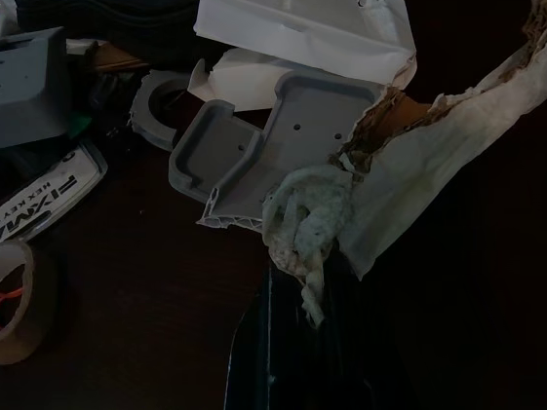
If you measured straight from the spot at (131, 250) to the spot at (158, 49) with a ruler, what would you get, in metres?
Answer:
About 0.125 m, straight-line.
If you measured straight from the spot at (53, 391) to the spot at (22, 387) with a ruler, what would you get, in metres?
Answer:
About 0.016 m, straight-line.
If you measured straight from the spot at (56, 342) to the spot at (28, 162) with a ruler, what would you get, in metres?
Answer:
About 0.118 m, straight-line.
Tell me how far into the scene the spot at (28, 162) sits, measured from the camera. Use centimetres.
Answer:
I'd estimate 23.4 cm.
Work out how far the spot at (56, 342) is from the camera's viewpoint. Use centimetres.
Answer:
Close to 17.1 cm.
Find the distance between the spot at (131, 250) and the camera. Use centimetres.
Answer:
Its depth is about 19.2 cm.
